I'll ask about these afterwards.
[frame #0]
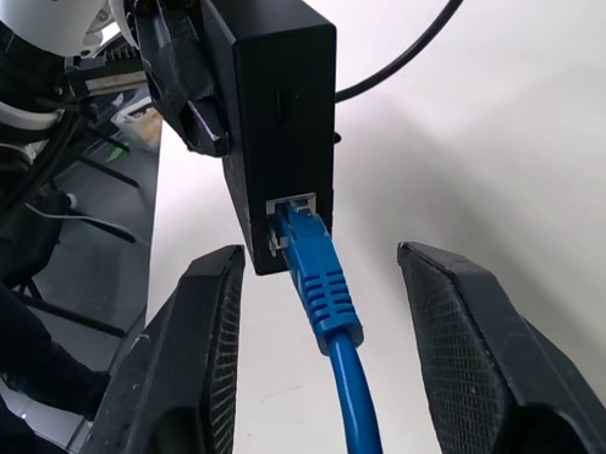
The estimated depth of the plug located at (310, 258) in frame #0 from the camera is 0.106 metres.
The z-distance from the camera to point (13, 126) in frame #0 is 0.233 metres.
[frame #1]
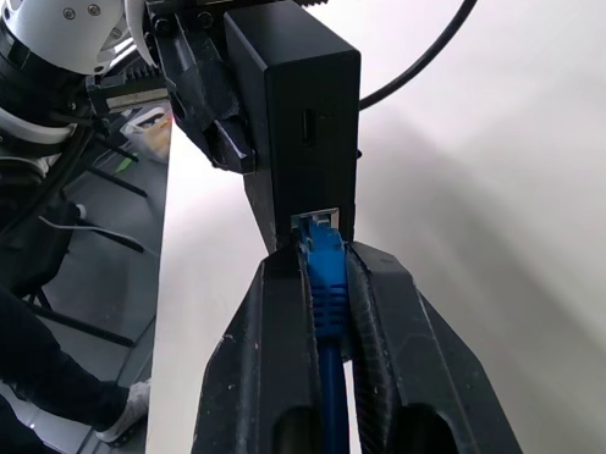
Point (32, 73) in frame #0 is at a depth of 0.217 metres.
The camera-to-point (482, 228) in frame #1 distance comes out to 0.245 metres.
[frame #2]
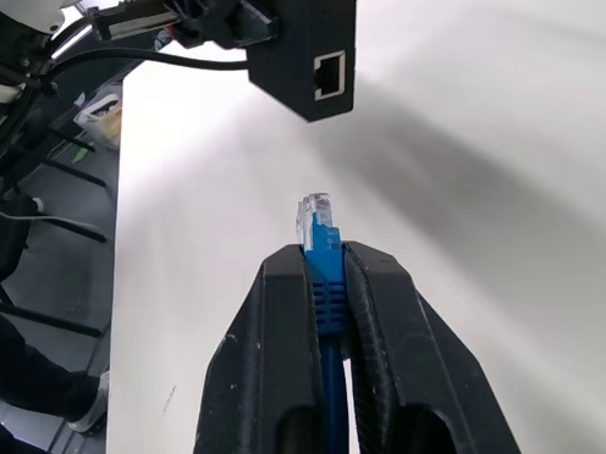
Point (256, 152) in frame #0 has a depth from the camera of 0.108 metres.
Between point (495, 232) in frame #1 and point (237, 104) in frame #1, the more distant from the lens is point (495, 232) in frame #1.
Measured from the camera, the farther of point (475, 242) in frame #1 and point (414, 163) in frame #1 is point (414, 163) in frame #1.
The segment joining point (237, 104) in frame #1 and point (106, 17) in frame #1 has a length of 0.134 metres.
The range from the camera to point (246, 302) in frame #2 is 0.075 metres.
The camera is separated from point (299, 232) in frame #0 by 0.113 metres.
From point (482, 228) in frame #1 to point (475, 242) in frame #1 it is 0.009 metres.
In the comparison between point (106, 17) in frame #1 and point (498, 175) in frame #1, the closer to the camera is point (106, 17) in frame #1.
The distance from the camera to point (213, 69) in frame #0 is 0.118 metres.
